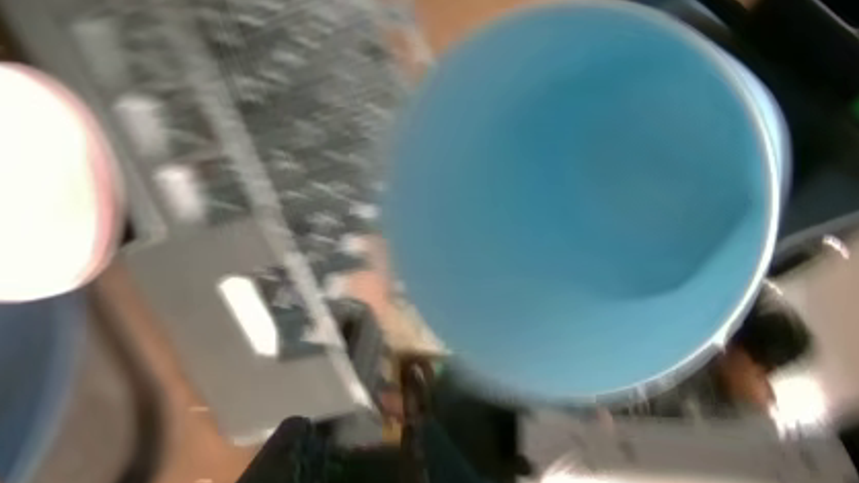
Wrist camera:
Current distance from fingertips to the light blue cup at pixel column 588, row 173? Use mm. Tell me briefly. My estimate: 108 mm.
